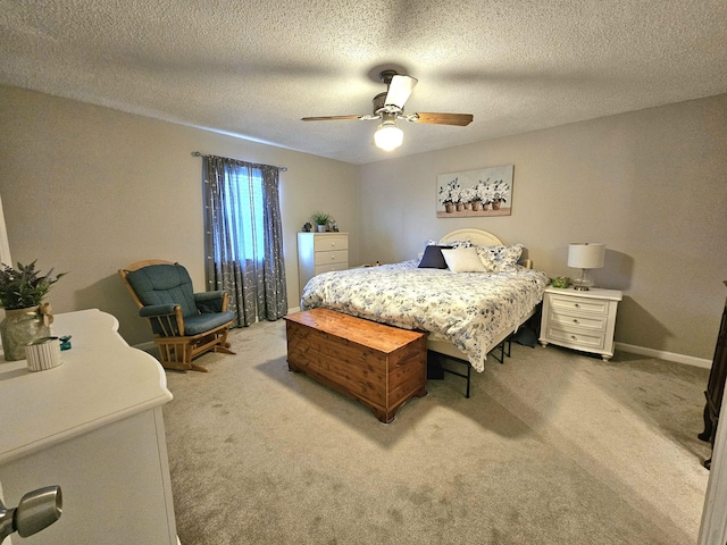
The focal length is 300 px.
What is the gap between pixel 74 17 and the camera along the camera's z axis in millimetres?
1630

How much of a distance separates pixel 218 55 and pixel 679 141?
398 cm

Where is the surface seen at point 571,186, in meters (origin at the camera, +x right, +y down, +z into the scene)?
(2.35, -0.96, 3.38)

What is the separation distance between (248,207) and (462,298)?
3.03 metres

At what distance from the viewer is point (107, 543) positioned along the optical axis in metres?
0.84

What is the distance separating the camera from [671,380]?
8.36 ft

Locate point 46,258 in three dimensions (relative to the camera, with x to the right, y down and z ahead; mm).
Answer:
(-2811, -126, 2656)

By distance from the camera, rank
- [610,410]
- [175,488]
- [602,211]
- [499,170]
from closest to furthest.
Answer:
[175,488]
[610,410]
[602,211]
[499,170]

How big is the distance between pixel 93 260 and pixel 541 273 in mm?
4719

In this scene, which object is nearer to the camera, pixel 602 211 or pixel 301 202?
pixel 602 211

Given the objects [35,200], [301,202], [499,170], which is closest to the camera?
[35,200]

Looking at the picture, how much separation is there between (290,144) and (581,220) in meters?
3.70

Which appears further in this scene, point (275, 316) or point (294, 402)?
point (275, 316)

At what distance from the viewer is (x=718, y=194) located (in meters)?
2.65

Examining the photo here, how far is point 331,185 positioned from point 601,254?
147 inches

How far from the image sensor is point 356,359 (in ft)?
7.07

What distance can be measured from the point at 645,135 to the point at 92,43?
15.0ft

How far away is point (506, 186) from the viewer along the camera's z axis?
380 centimetres

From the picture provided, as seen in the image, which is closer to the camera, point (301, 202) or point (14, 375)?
point (14, 375)

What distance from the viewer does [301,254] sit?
4.62 metres

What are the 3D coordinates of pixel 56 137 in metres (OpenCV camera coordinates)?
(-2.69, -1.18, 2.63)

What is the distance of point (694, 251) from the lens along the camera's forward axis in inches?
110

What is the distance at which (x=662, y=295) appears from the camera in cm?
296
